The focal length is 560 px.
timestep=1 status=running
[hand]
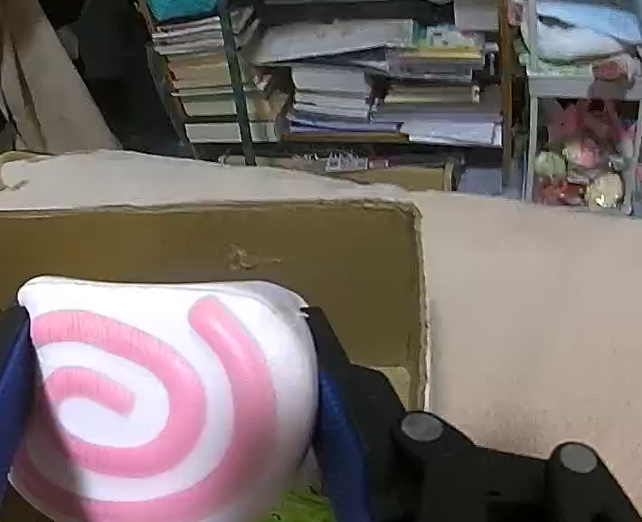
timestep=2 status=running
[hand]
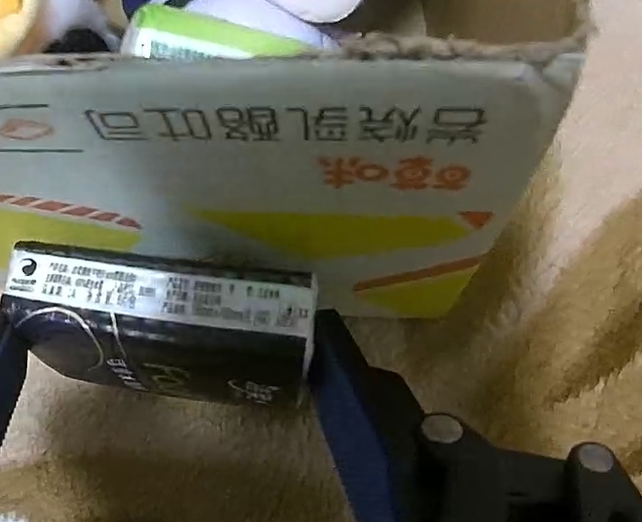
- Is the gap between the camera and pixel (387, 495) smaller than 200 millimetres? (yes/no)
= Yes.
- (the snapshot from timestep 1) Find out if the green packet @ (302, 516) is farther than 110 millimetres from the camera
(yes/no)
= Yes.
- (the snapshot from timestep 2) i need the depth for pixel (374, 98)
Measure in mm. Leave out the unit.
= 67
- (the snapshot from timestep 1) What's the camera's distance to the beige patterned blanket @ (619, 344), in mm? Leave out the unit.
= 277
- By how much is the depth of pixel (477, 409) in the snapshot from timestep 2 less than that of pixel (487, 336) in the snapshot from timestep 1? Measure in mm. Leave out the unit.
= 148
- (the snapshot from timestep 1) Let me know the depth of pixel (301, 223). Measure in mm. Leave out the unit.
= 226
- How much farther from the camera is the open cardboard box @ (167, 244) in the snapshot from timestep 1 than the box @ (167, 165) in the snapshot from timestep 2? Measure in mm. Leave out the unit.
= 158
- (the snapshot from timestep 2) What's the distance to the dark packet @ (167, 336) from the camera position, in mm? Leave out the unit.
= 102
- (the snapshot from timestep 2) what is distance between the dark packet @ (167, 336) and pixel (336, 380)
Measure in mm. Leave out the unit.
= 33
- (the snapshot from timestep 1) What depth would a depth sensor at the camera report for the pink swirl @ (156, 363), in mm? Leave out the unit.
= 96
